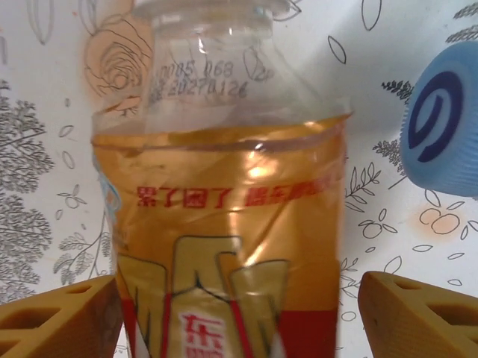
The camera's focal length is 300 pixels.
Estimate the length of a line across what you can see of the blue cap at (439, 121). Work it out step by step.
Actual size ≈ 3.1 cm
Edge pixels: (439, 54), (439, 191)
Size in the image = 191 - 54 = 137 px
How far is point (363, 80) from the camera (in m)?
0.087
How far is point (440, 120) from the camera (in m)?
0.061
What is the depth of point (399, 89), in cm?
8.6
